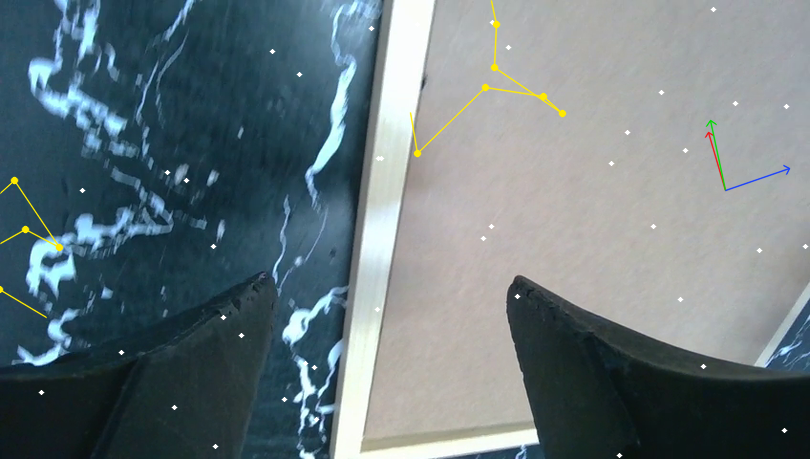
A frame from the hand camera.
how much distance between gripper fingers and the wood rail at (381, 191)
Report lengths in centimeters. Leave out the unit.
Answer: 5
